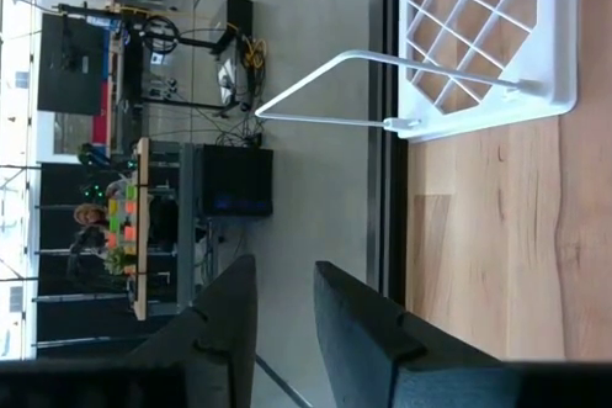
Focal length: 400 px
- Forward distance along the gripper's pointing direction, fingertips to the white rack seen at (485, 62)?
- 19.7 cm ahead.
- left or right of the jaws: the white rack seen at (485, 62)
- Going by the photo, right.
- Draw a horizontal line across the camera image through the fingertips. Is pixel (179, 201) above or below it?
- Pixel (179, 201) appears above the fingertips in the camera image.
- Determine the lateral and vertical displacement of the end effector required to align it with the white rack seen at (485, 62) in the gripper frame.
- You'd move 15.3 cm to the right and 5.6 cm up.
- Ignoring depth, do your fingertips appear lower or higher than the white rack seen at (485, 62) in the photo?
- In the photo, the fingertips appear lower than the white rack seen at (485, 62).
